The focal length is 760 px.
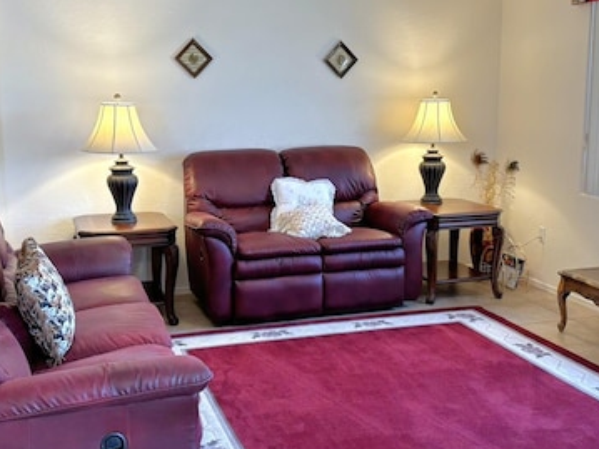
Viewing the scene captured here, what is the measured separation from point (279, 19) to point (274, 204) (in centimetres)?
134

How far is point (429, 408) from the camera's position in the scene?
3.48 meters

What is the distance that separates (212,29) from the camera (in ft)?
17.1

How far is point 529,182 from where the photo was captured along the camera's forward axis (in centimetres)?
562

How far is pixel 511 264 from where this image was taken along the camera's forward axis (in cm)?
564

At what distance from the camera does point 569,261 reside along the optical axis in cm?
521

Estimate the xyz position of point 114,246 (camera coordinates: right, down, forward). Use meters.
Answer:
(-0.98, 0.12, 3.99)

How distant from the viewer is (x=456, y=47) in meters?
5.80

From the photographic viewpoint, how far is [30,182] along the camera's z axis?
499cm

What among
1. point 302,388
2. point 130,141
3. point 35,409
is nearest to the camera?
point 35,409

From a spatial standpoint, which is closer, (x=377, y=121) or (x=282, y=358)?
(x=282, y=358)

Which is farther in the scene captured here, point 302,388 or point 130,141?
point 130,141

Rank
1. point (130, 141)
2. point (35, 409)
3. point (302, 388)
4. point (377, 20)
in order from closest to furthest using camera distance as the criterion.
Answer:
point (35, 409) → point (302, 388) → point (130, 141) → point (377, 20)

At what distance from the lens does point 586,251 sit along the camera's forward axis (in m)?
5.06

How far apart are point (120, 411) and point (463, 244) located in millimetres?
4301

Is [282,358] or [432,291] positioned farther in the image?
[432,291]

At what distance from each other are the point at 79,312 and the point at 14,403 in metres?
1.25

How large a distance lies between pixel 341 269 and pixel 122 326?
199cm

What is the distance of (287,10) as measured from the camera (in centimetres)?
537

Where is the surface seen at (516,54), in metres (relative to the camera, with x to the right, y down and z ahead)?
(1.63, -1.28, 5.72)

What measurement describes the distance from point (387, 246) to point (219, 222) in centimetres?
111

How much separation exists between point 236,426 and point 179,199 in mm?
2363

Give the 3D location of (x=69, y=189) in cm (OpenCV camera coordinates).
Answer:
(-155, -24, 508)
